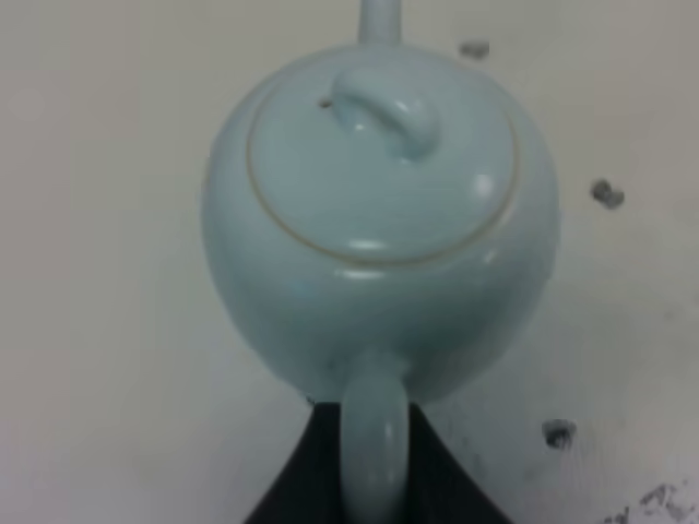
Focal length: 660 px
Please verify whether the lens is less than 15 inches from pixel (518, 69). (yes/no)
Yes
Which is farther out, pixel (582, 365) or pixel (511, 24)?
Pixel (511, 24)
Need depth of pixel (85, 55) from the camera. I need it in inches. Round it.
Roughly 12 inches
